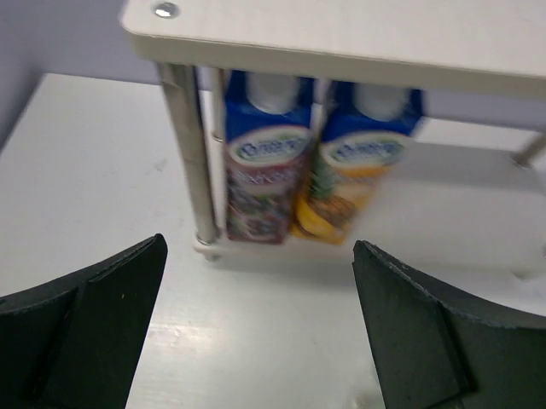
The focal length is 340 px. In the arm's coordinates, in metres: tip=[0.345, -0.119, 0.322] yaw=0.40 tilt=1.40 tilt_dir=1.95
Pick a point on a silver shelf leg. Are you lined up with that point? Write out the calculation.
Silver shelf leg: at (179, 83)
Spot straight below the gripper: (239, 342)
Gap right in the image: about -0.050 m
Gap up in the image: about 0.099 m
Image right, in the arm's axes = (cos(yaw), sin(yaw)) = (cos(0.40), sin(0.40)) = (0.921, 0.389)
Image up, in the arm's axes = (-sin(yaw), cos(yaw)) = (-0.389, 0.921)
Move = gap right * image right + gap up * image up = -0.050 * (0.921, 0.389) + 0.099 * (-0.389, 0.921) = (-0.085, 0.072) m
New position = tip + move = (0.345, -0.119) + (-0.085, 0.072) = (0.260, -0.047) m
Length of the move = sqrt((-0.085)^2 + 0.072^2) = 0.111 m
Lined up (within 0.02 m)? 0.111 >= 0.02, so no
